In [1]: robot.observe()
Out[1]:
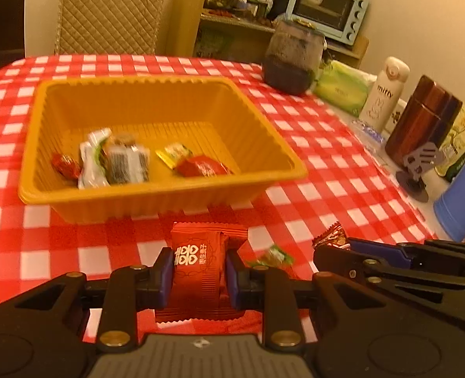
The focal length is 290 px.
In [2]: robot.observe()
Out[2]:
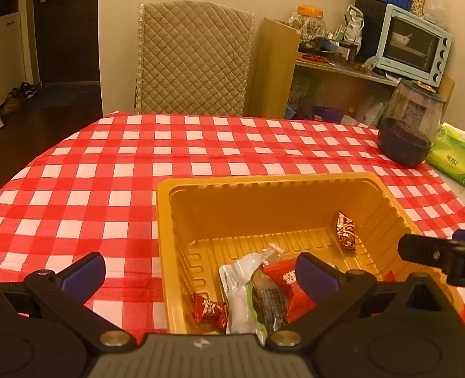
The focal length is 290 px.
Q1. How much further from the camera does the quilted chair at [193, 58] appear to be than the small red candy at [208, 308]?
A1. Around 783 mm

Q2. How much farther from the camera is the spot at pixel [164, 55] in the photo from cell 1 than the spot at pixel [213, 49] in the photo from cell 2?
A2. 332 mm

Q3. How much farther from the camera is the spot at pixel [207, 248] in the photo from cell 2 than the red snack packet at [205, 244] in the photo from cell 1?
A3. 168 mm

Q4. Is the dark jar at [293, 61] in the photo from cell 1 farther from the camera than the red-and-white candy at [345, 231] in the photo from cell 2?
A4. Yes

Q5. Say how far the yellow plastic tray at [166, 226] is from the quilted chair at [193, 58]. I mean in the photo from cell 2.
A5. Around 935 mm

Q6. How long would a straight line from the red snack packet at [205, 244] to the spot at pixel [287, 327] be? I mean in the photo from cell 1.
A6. Around 79 mm

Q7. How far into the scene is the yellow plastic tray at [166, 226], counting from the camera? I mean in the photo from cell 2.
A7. Around 239 mm

